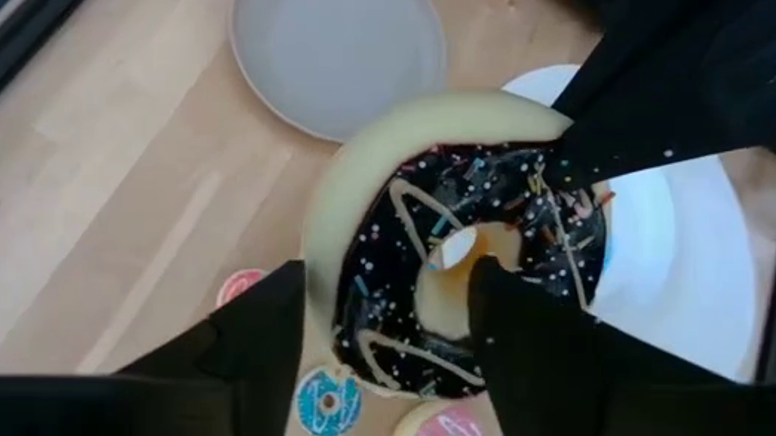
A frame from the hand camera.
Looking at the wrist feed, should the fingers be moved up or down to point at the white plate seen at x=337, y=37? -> To face the white plate seen at x=337, y=37 head-on, the arm should shift in its camera frame up.
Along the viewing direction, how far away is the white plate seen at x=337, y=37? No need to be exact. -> Along the camera's viewing axis, the white plate seen at x=337, y=37 is 42 cm out.
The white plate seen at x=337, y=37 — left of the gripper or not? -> yes
